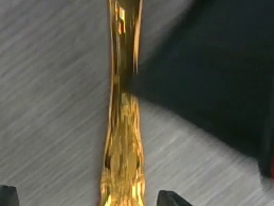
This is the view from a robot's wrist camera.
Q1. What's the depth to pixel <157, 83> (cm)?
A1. 15.3 centimeters

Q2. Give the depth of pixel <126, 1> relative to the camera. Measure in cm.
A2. 17.1 centimeters

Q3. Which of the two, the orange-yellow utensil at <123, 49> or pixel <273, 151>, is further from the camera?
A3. the orange-yellow utensil at <123, 49>

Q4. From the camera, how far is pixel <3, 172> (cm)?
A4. 16.6 centimeters

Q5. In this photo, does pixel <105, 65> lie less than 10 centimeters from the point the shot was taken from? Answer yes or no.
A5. no

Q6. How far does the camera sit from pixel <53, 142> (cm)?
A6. 17.0 centimeters

